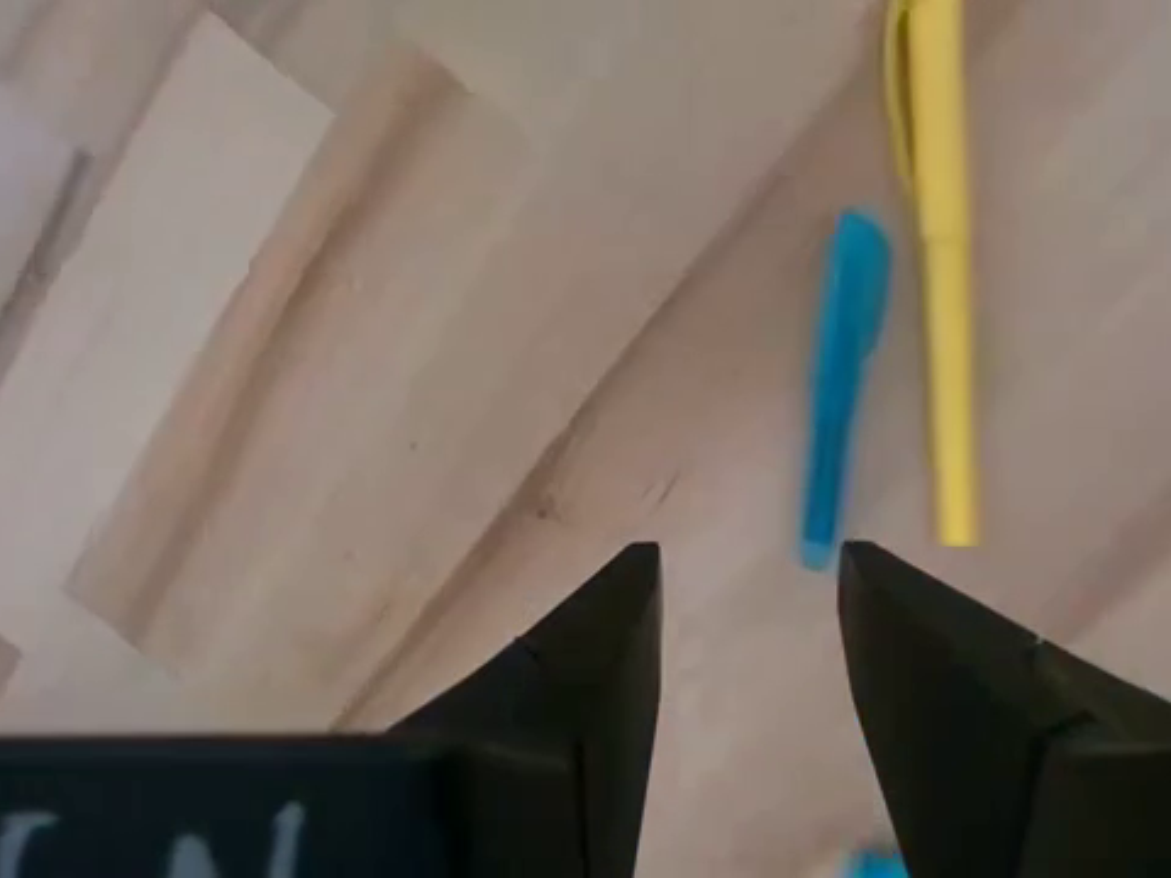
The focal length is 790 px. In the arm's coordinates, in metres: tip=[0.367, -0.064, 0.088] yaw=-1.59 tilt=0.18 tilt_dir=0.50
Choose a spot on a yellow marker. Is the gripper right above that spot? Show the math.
Yellow marker: at (938, 269)
Spot straight below the gripper: (758, 441)
Error right in the picture ~ 0.042 m
Error up in the picture ~ 0.045 m
Picture right, in the arm's axes = (cos(yaw), sin(yaw)) = (cos(-1.59), sin(-1.59)) = (-0.019, -1.000)
Picture up, in the arm's axes = (-sin(yaw), cos(yaw)) = (1.000, -0.019)
Move = error right * picture right + error up * picture up = 0.042 * (-0.019, -1.000) + 0.045 * (1.000, -0.019) = (0.044, -0.043) m
New position = tip + move = (0.367, -0.064) + (0.044, -0.043) = (0.411, -0.107) m
Distance to move = sqrt(0.044**2 + (-0.043)**2) = 0.062 m
Lined up (within 0.02 m)? 0.062 >= 0.02, so no
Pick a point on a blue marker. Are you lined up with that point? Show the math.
Blue marker: at (840, 379)
Spot straight below the gripper: (758, 441)
Error right in the picture ~ 0.021 m
Error up in the picture ~ 0.017 m
Picture right, in the arm's axes = (cos(yaw), sin(yaw)) = (cos(-1.59), sin(-1.59)) = (-0.019, -1.000)
Picture up, in the arm's axes = (-sin(yaw), cos(yaw)) = (1.000, -0.019)
Move = error right * picture right + error up * picture up = 0.021 * (-0.019, -1.000) + 0.017 * (1.000, -0.019) = (0.017, -0.021) m
New position = tip + move = (0.367, -0.064) + (0.017, -0.021) = (0.384, -0.085) m
Distance to move = sqrt(0.017**2 + (-0.021)**2) = 0.027 m
Lined up (within 0.02 m)? 0.027 >= 0.02, so no
